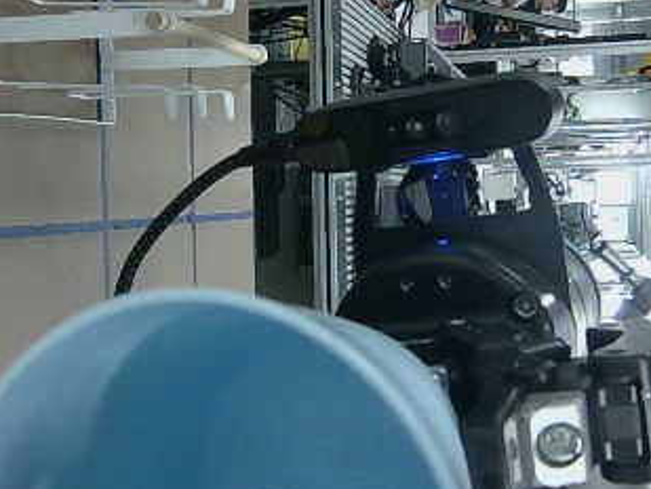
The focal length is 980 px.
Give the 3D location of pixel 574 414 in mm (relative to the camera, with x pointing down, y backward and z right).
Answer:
(41, -236, 60)

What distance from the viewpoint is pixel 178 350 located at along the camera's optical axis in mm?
193

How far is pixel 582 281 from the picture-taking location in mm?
361

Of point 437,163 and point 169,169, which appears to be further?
point 169,169

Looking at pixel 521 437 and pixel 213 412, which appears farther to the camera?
pixel 521 437

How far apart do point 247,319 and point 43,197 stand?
751 millimetres

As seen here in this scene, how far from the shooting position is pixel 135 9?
75.3 centimetres

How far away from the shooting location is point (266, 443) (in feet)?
0.686

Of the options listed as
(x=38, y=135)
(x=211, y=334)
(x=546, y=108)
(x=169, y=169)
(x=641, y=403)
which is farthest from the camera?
(x=169, y=169)

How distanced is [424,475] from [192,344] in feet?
0.174

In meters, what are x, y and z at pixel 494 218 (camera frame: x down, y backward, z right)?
(-0.009, -0.315, 0.054)

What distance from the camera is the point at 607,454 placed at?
0.236 m

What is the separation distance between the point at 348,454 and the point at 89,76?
2.757 feet

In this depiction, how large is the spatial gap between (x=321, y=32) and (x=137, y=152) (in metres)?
1.027

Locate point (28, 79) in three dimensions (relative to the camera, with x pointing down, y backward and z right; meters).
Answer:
(-0.148, -0.872, -0.265)

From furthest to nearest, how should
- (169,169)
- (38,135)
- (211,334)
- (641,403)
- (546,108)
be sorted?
(169,169) > (38,135) > (546,108) > (641,403) > (211,334)

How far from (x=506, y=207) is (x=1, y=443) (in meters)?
0.191

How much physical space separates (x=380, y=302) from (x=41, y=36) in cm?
57.5

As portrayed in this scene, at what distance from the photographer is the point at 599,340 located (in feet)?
1.162

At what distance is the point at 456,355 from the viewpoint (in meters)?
0.271

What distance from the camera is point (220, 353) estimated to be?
0.200 metres

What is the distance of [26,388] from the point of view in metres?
0.170

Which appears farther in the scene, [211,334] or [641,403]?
[641,403]
